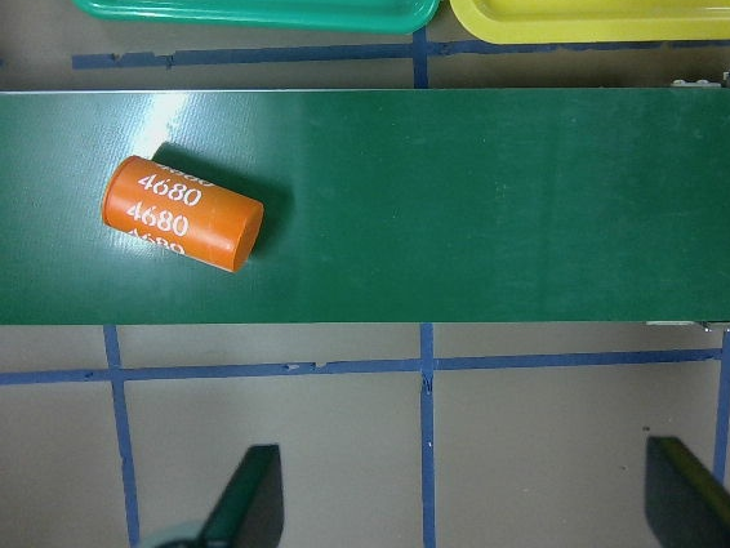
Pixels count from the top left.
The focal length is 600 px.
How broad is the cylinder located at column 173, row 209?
Close to 0.047m.

